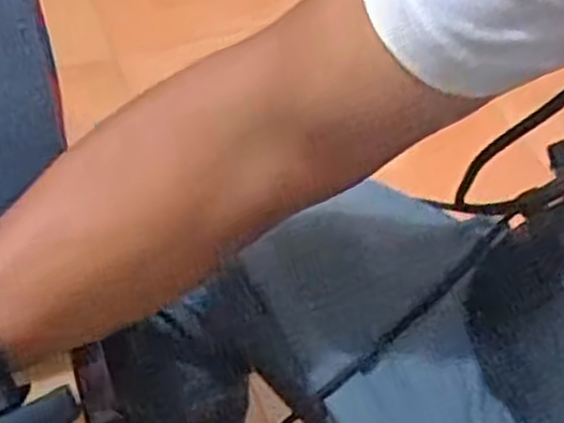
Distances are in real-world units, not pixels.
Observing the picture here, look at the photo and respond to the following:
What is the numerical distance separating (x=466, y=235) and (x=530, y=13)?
0.265 m

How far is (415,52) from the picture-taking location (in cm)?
31.3

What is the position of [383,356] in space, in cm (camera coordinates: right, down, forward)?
(6.0, 8.7, 51.3)

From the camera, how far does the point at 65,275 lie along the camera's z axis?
36.5cm

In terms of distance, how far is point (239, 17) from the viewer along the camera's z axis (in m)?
1.466

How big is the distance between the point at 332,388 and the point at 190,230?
0.576ft

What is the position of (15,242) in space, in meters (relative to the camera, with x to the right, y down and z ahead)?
(-0.121, 0.014, 0.368)

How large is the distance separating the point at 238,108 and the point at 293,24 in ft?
0.149

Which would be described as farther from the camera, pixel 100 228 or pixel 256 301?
pixel 256 301

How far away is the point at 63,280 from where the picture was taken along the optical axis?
365 millimetres

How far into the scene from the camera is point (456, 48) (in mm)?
310

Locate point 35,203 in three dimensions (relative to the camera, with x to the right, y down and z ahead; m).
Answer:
(-0.114, -0.004, 0.376)

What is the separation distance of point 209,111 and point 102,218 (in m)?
0.069

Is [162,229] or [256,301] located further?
[256,301]

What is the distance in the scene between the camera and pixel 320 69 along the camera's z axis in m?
0.368

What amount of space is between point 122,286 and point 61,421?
0.245 ft

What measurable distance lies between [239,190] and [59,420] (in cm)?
14.1

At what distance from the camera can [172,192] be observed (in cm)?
37.7

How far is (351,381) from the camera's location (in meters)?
0.514

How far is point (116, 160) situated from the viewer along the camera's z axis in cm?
37.3
